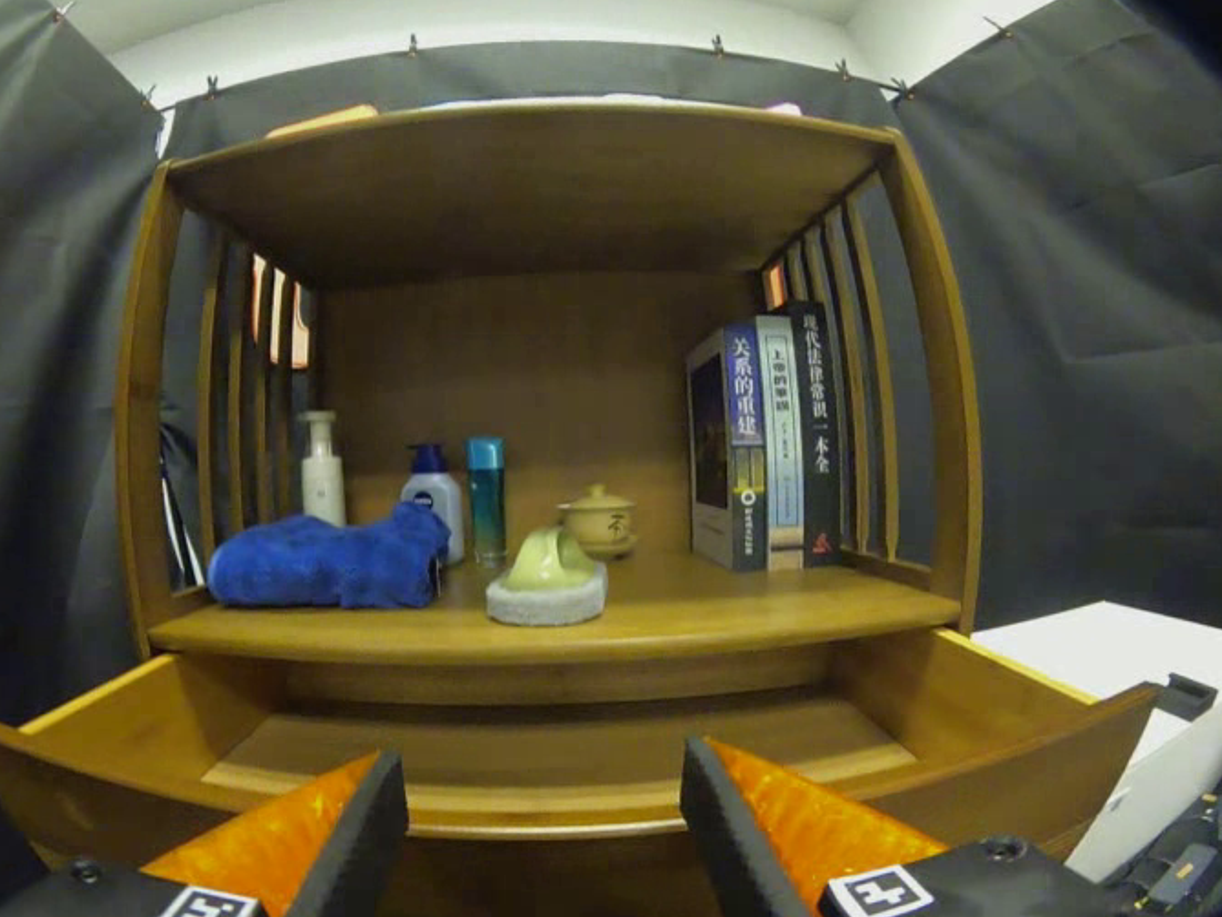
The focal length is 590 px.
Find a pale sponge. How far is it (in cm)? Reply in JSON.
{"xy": [547, 581], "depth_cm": 37.1}
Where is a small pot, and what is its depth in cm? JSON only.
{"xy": [603, 523], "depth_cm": 59.1}
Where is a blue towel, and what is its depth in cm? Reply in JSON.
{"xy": [333, 565], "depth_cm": 39.4}
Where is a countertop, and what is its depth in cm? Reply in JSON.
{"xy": [742, 616], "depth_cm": 36.1}
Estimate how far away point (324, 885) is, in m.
0.078
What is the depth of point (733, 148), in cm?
34.6
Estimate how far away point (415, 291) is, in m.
0.661
